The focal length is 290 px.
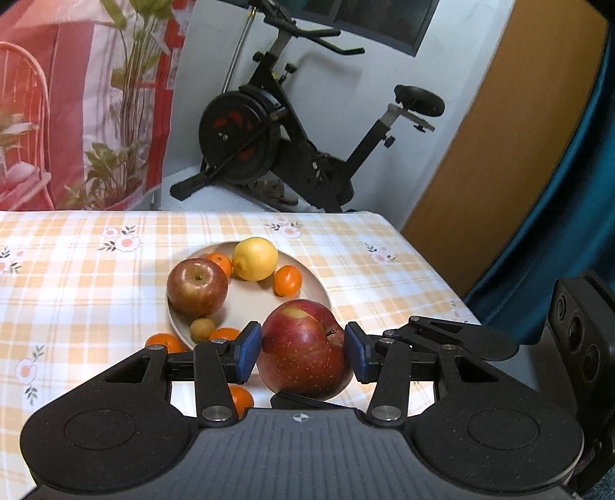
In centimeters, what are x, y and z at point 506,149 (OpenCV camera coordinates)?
(57.4, -31.1, 61.0)

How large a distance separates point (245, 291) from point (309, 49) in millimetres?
1383

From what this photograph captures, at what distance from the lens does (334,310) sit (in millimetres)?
385

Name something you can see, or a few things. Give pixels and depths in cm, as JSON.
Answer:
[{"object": "checked tablecloth", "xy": [77, 269], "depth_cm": 28.8}, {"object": "exercise bike", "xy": [292, 135], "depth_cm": 117.5}, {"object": "small brown fruit", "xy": [203, 329], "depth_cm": 27.1}, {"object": "beige plate", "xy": [246, 304], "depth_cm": 34.2}, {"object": "lemon", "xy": [256, 259], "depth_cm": 34.2}]

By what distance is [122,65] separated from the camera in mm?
505

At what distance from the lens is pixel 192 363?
9.3 cm

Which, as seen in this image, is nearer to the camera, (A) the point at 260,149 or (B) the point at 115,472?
(B) the point at 115,472

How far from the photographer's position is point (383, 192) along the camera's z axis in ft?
4.65

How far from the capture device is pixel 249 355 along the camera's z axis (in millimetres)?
116

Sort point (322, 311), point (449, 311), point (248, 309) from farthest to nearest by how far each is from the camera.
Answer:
point (449, 311) > point (248, 309) > point (322, 311)

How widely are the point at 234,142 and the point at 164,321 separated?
118.1 cm

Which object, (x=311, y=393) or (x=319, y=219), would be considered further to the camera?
(x=319, y=219)

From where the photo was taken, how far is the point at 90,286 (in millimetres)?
280

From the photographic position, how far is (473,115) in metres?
0.61

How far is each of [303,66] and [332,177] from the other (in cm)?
65.2

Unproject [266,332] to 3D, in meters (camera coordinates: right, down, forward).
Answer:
(-0.019, 0.040, 0.154)

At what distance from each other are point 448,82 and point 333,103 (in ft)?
1.92

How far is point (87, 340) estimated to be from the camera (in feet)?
0.76
